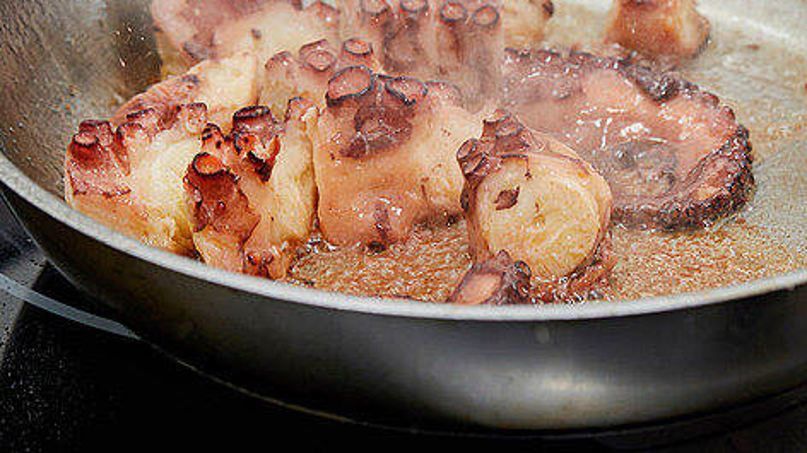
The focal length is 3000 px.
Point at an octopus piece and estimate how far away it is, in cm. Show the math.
Position in the image: (636, 132)
Edges: (506, 58), (748, 195)
Span in pixels = sqrt((748 - 506)^2 + (195 - 58)^2) = 278 px
Actual span ≈ 7.0 cm
Distance = focal length * actual span / span in pixels = 3000 * 7.0 / 278 = 75.5 cm
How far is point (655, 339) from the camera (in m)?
0.62
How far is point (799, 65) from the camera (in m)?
0.82
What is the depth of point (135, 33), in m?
0.80
